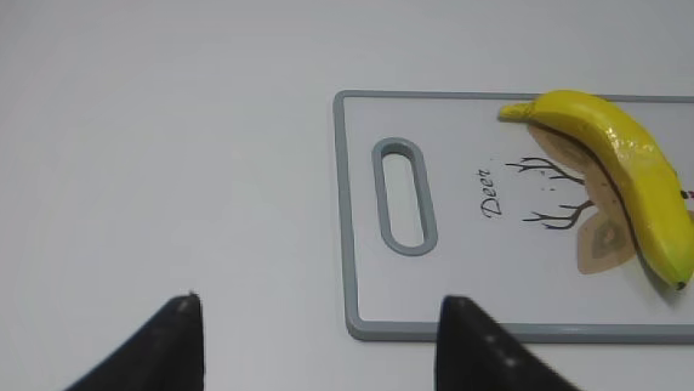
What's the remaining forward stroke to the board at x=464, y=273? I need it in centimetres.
The board at x=464, y=273: 25.4 cm.
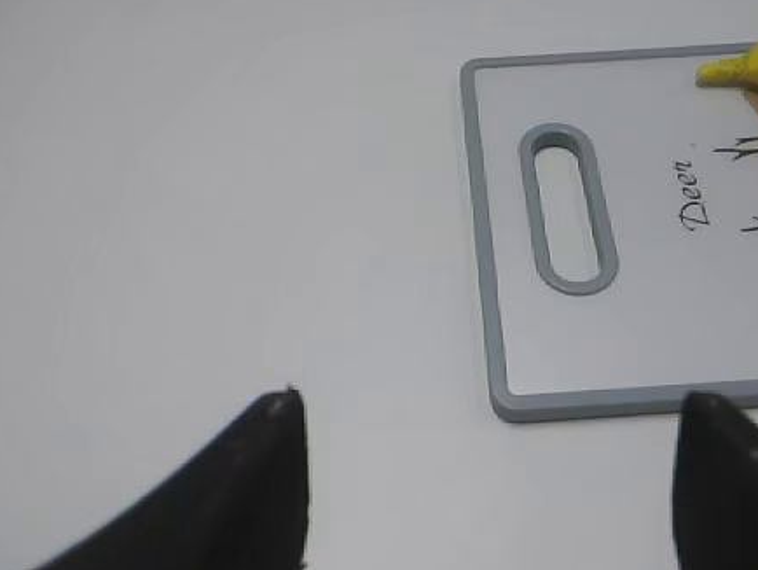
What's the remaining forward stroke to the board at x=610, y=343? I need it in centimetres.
The board at x=610, y=343: 24.6 cm.
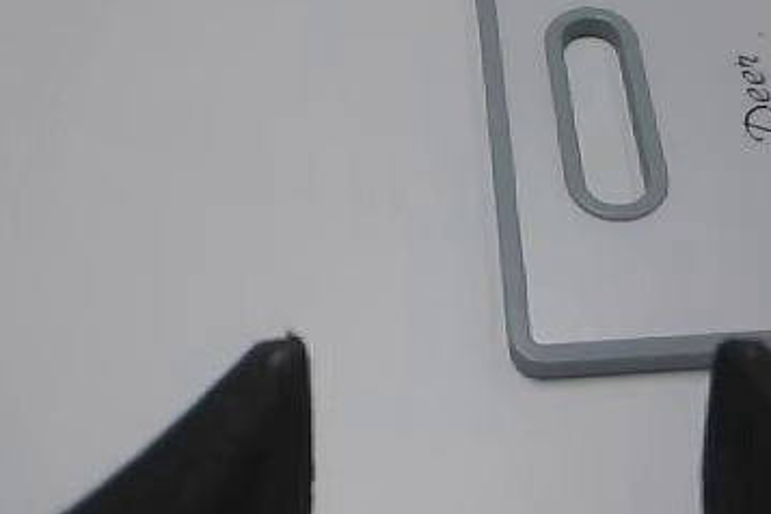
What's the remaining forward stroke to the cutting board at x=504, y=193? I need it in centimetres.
The cutting board at x=504, y=193: 27.9 cm.
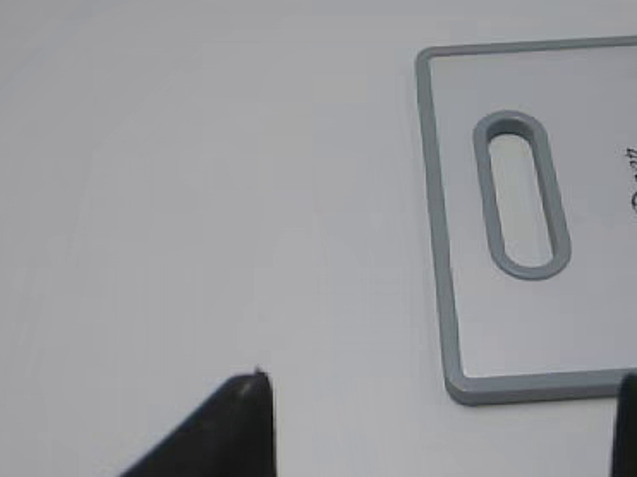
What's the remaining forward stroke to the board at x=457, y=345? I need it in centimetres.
The board at x=457, y=345: 23.7 cm.
